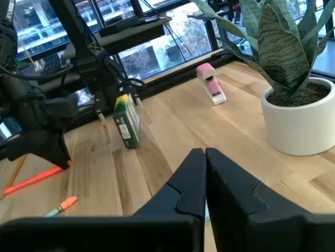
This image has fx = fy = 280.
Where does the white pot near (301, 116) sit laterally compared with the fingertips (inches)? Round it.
Right by 5 inches
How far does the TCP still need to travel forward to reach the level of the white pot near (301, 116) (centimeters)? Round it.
22 centimeters
